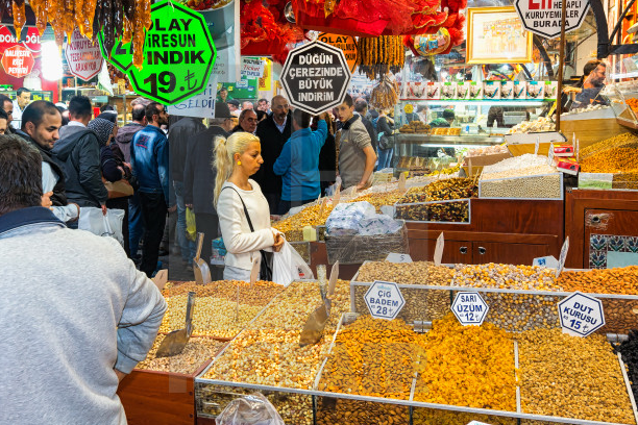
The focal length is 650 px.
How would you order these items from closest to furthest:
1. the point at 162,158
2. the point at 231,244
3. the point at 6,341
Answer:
the point at 6,341, the point at 231,244, the point at 162,158

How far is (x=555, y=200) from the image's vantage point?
499cm

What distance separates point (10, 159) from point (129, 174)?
6.12 m

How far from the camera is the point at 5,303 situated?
174 centimetres

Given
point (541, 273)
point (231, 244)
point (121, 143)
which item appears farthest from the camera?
point (121, 143)

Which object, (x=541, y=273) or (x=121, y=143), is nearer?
(x=541, y=273)

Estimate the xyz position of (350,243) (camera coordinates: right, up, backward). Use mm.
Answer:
(189, -180, -3961)

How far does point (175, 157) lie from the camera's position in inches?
159

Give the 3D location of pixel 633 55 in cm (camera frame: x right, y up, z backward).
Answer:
(306, 154, -638)

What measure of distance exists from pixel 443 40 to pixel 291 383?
586 cm

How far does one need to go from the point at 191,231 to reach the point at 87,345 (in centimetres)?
232

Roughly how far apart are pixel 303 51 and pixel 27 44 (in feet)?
26.5

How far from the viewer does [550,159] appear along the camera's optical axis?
579 centimetres

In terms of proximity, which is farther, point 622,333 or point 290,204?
point 290,204

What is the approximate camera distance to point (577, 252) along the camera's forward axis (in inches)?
201

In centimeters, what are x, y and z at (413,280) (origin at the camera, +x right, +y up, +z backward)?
(45, -32, -314)

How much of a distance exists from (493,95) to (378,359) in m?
8.35

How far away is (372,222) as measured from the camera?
3927 mm

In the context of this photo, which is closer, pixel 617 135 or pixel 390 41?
pixel 617 135

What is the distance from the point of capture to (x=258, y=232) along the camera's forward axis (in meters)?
4.01

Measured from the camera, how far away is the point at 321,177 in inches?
236

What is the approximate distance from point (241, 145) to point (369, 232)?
96 centimetres

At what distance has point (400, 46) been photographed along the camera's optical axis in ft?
22.7
